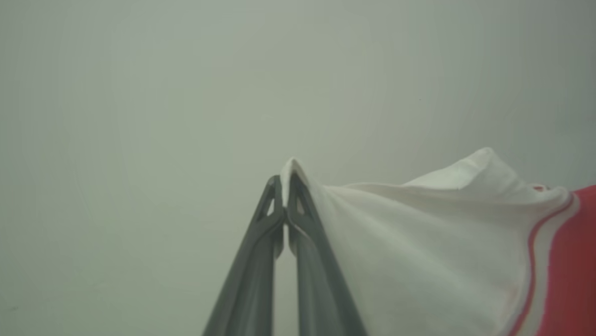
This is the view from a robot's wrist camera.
(1) Checking: how far is the spot at (x=479, y=54) from my camera right now?
Options: 21.8 centimeters | 11.8 centimeters | 6.4 centimeters | 40.2 centimeters
Solution: 40.2 centimeters
(2) Looking at this photo, what's the depth of the spot at (x=147, y=261)?
Options: 32.3 centimeters | 49.9 centimeters
Solution: 32.3 centimeters
(3) Checking: how far is the spot at (x=36, y=263) from my camera right now?
Options: 129.8 centimeters | 63.6 centimeters | 31.2 centimeters
Solution: 31.2 centimeters
(4) Find the depth of the spot at (x=408, y=20).
Options: 27.4 centimeters | 40.0 centimeters
Solution: 40.0 centimeters
(5) Depth estimate for the spot at (x=223, y=188), please.
Options: 35.7 centimeters | 22.3 centimeters
Solution: 35.7 centimeters
(6) does the spot at (x=431, y=17) sit further than 20 centimeters away from the lens
Options: No | Yes
Solution: Yes
